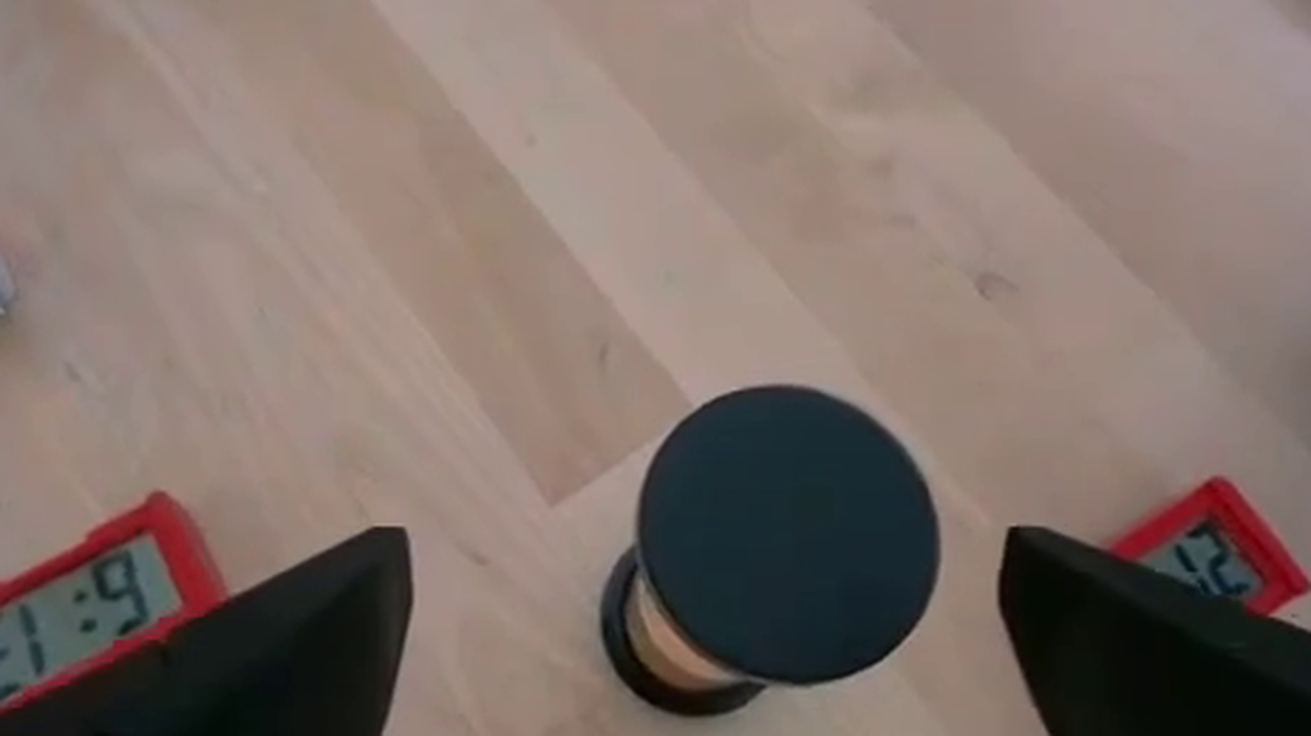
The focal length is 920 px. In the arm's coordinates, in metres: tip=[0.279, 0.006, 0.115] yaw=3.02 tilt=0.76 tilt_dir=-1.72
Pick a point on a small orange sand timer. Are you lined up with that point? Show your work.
Small orange sand timer: pixel (785, 550)
Spot straight below the gripper: (687, 597)
Gap right in the picture ≈ 0.014 m
Gap up in the picture ≈ 0.007 m
Picture right, in the arm's axes = (cos(yaw), sin(yaw)) = (cos(3.02), sin(3.02)) = (-0.993, 0.121)
Picture up, in the arm's axes = (-sin(yaw), cos(yaw)) = (-0.121, -0.993)
Move = gap right · picture right + gap up · picture up = 0.014 · (-0.993, 0.121) + 0.007 · (-0.121, -0.993) = (-0.015, -0.005) m
New position = tip + move = (0.279, 0.006) + (-0.015, -0.005) = (0.264, 0.001) m
Distance to move = √((-0.015)² + (-0.005)²) = 0.016 m
Lined up (within 0.02 m)? 0.016 < 0.02, so yes
